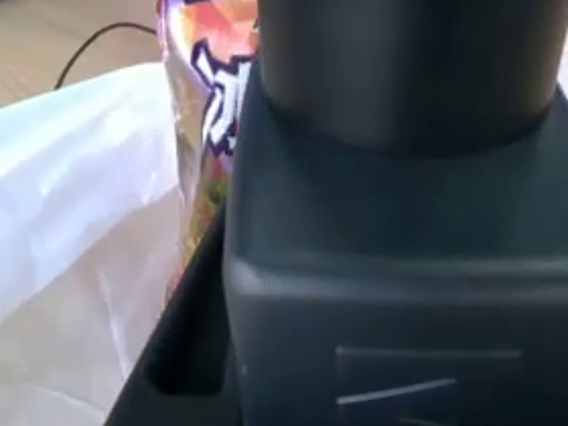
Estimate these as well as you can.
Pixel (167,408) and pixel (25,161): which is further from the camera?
Pixel (25,161)

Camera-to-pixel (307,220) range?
6.2 centimeters

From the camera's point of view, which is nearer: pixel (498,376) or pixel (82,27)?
Pixel (498,376)

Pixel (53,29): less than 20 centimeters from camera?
No

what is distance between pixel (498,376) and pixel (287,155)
3.0 centimeters

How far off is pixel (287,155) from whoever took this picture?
6.9 centimeters

